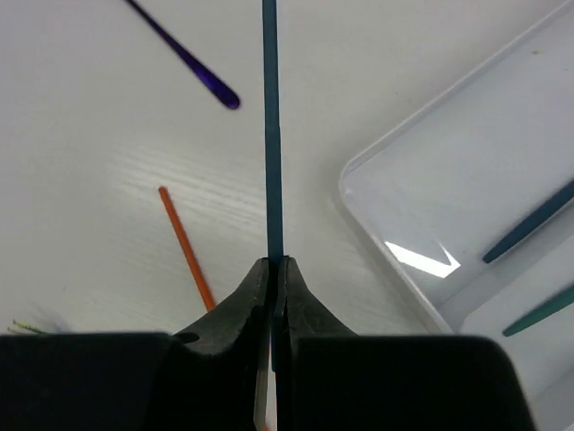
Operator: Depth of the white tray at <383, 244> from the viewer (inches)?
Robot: 9.3 inches.
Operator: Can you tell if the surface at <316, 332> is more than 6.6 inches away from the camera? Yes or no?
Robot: No.
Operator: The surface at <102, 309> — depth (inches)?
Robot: 9.4 inches.
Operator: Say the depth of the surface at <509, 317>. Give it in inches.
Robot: 9.0 inches.
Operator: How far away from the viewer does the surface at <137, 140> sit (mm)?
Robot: 249 millimetres.
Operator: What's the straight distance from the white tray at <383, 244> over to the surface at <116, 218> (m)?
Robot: 0.174 metres.
